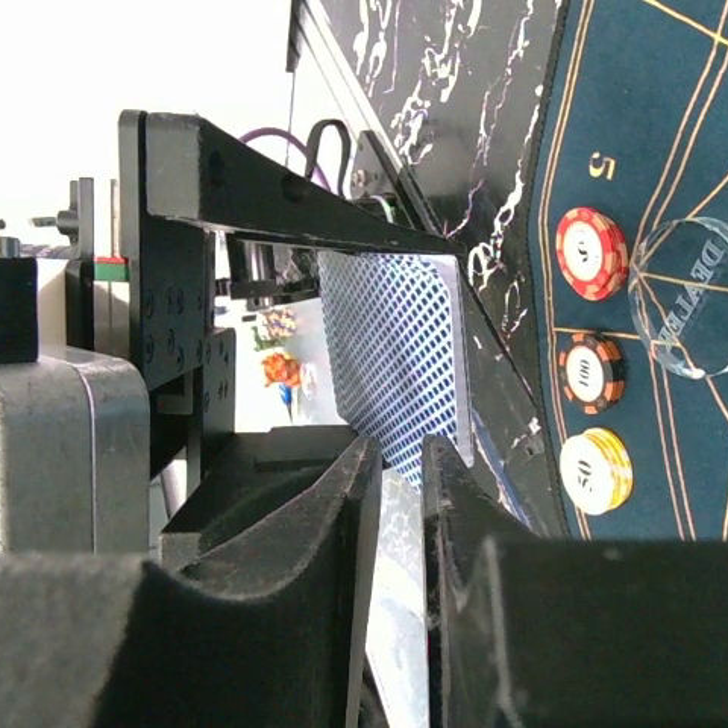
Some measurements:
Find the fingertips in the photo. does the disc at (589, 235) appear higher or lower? In the photo, the disc at (589, 235) appears higher than the fingertips.
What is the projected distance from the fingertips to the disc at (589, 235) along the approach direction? 16 cm or so.
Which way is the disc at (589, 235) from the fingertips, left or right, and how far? 8 cm to the right, roughly.
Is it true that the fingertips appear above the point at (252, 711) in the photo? Yes.
